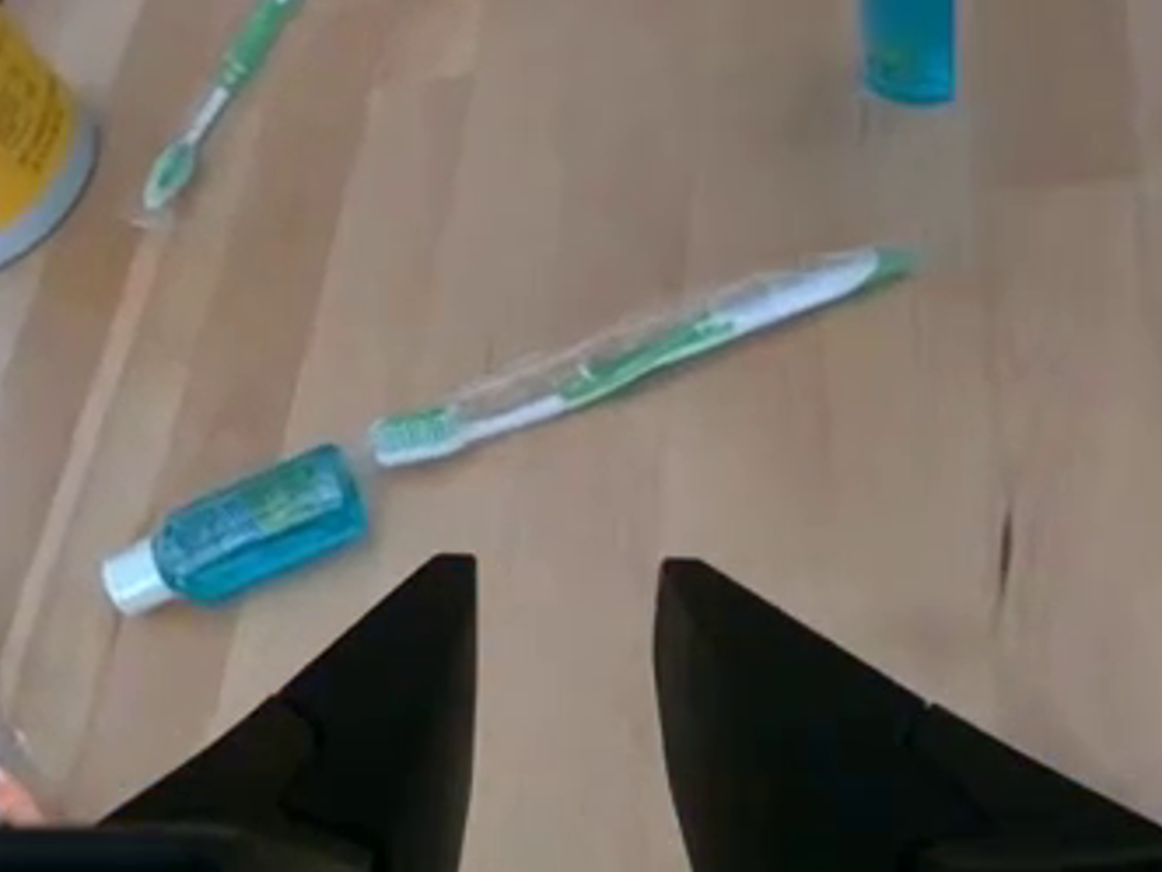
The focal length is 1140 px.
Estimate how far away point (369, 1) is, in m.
0.508
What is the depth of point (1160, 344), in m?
0.329
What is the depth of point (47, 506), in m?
0.435
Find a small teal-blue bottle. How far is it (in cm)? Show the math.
Position in the image: (278, 520)
Opposite edges: (110, 598), (355, 485)
Span in the image = √((355 − 110)² + (598 − 485)²) = 270 px
Physical span ≈ 9.4 cm
Distance from the camera = focal length × physical span / span in the image = 1140 × 9.4 / 270 = 39.7 cm
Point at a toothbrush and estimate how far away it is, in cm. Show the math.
Position in the image: (603, 365)
Opposite edges: (377, 454), (902, 252)
Span in the image = √((902 − 377)² + (454 − 252)²) = 563 px
Physical span ≈ 18.4 cm
Distance from the camera = focal length × physical span / span in the image = 1140 × 18.4 / 563 = 37.3 cm
